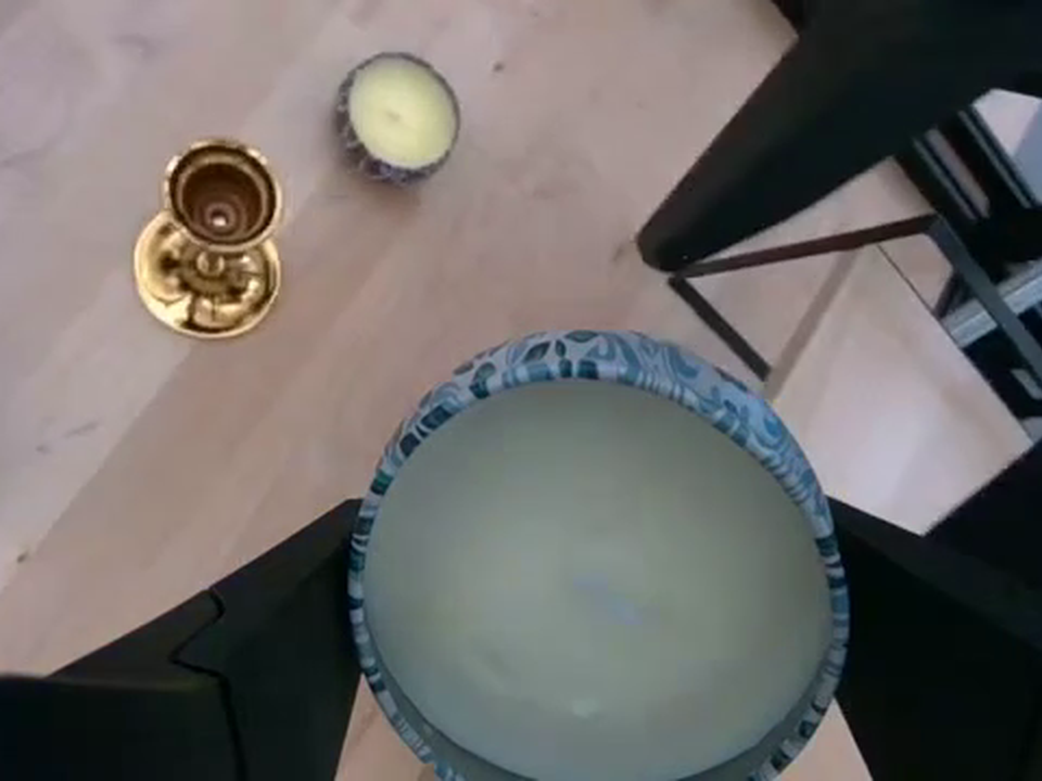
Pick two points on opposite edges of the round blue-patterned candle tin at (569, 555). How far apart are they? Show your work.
Real size ≈ 5.8 cm
Edges: (350, 555), (841, 555)
Size in pixels = 841 - 350 = 491 px
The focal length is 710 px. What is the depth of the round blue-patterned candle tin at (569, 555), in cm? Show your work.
Depth = focal length * real size / size in pixels = 710 * 5.8 / 491 = 8.4 cm
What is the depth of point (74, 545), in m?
0.324
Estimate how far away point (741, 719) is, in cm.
8.8
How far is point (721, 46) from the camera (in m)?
0.474
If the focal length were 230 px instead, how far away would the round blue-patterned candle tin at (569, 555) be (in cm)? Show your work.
Depth = focal length * real size / size in pixels = 230 * 5.8 / 491 = 2.7 cm
